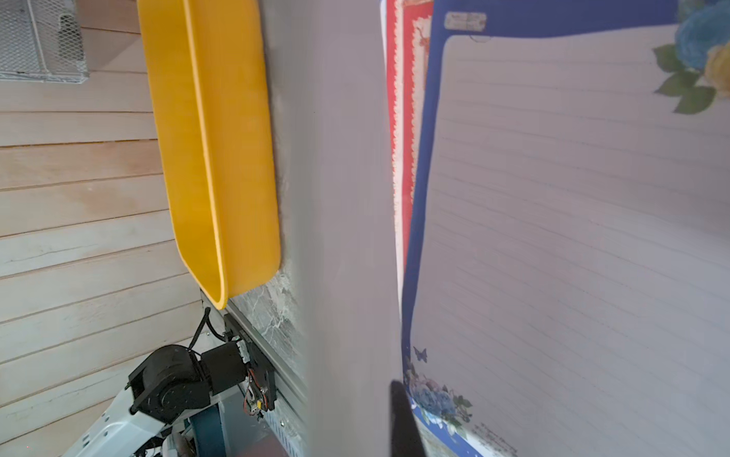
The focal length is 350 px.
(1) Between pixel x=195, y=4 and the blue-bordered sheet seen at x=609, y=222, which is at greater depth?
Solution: Pixel x=195, y=4.
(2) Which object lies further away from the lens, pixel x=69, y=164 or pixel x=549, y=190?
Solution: Pixel x=69, y=164.
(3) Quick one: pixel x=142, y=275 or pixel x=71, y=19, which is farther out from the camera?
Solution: Pixel x=142, y=275.
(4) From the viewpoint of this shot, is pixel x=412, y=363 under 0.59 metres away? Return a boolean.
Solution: True
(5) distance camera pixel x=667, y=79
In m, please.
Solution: 0.107 metres.
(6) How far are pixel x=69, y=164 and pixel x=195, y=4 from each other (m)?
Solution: 0.531 metres.
